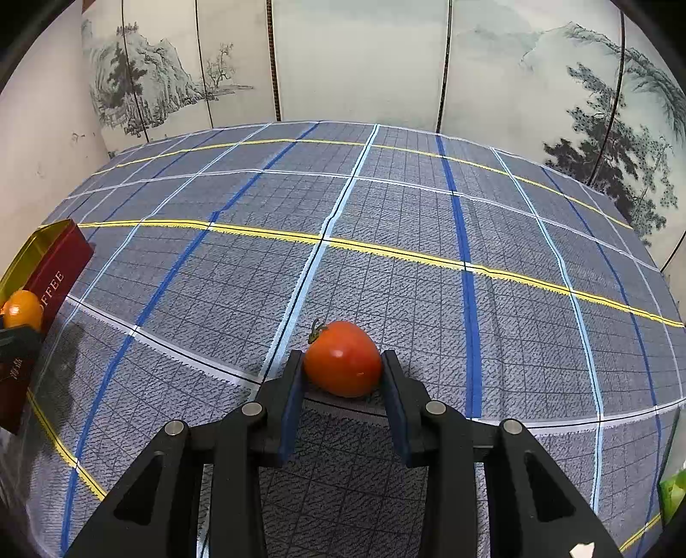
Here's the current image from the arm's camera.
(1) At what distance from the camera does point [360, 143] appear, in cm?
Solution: Close to 32.4 cm.
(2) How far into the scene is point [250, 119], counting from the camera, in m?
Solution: It's roughly 0.771 m from the lens.
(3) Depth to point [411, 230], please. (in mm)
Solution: The depth is 195 mm.
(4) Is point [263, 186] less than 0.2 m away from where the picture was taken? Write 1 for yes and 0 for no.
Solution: 0
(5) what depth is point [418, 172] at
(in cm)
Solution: 26.4 cm, roughly.
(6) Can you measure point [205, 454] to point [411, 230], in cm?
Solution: It comes to 19.1 cm.
